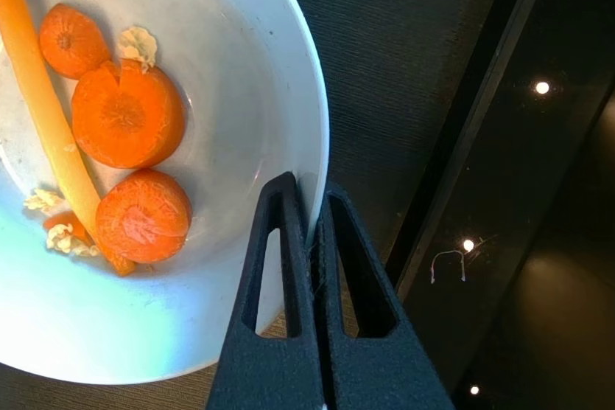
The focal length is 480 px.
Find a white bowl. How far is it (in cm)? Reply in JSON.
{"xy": [36, 161], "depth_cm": 15.4}
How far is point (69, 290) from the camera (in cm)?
14.7
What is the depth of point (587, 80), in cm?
14.5
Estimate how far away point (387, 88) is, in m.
0.15
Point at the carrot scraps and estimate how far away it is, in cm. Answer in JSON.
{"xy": [116, 131], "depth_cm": 14.3}
